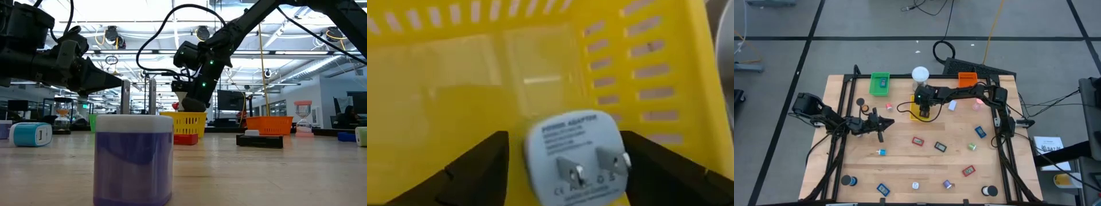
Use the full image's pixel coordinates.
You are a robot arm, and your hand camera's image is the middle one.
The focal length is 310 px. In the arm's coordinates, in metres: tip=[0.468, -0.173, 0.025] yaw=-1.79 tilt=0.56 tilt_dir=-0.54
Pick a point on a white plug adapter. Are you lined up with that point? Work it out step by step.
White plug adapter: pixel (572, 159)
Spot straight below the gripper: (563, 142)
Error right in the picture ≈ -0.007 m, ignoring height (the point only appears right of the landing spot because of the viewpoint)
Error up in the picture ≈ -0.005 m
Picture right, in the arm's axes = (cos(yaw), sin(yaw)) = (cos(-1.79), sin(-1.79)) = (-0.217, -0.976)
Picture up, in the arm's axes = (-sin(yaw), cos(yaw)) = (0.976, -0.217)
Move = error right · picture right + error up · picture up = -0.007 · (-0.217, -0.976) + (-0.005) · (0.976, -0.217) = (-0.003, 0.008) m
Target = tip + move = (0.468, -0.173) + (-0.003, 0.008) = (0.465, -0.165) m
Length of the move = √((-0.003)² + 0.008²) = 0.009 m
Lined up (within 0.02 m)? 0.009 < 0.02, so yes
